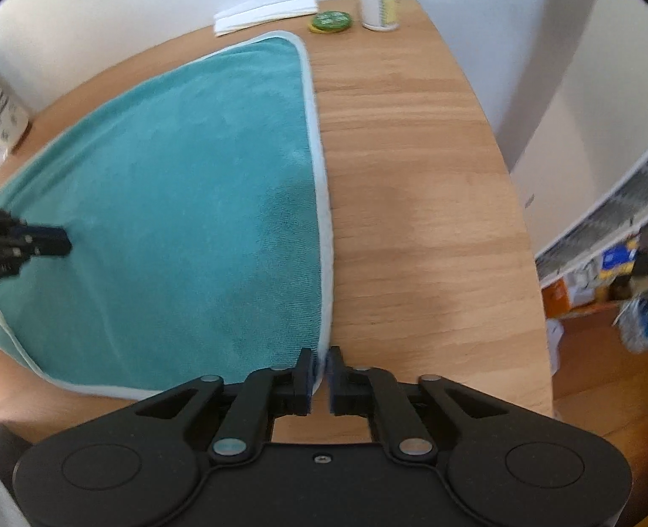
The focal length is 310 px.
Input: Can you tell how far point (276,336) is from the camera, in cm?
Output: 16.3
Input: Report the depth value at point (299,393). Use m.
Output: 0.086
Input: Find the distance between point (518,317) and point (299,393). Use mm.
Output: 150
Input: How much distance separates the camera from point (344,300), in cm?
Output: 17.9
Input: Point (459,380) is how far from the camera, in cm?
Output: 15.7
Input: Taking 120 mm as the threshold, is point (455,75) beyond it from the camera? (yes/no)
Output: Yes
